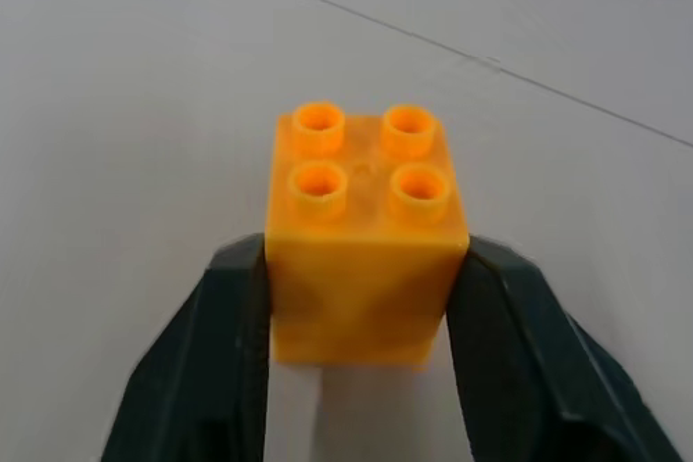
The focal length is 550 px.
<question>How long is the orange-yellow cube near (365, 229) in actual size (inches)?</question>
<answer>It measures roughly 1.8 in.</answer>
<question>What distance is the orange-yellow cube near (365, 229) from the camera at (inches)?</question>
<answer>Roughly 3.2 in.</answer>
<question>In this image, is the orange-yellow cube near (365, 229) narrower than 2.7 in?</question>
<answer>yes</answer>
